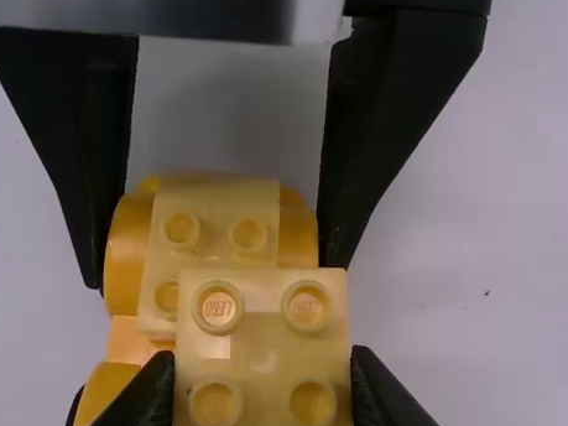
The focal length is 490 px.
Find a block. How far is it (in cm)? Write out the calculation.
Position in the image: (261, 421)
Edges: (176, 379), (349, 379)
Apparent span = 349 - 176 = 173 px
Actual span ~ 3.0 cm
Distance = focal length * actual span / apparent span = 490 * 3.0 / 173 = 8.5 cm
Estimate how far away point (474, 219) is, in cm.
16.6
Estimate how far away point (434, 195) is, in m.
0.17
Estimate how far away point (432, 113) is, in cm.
10.3
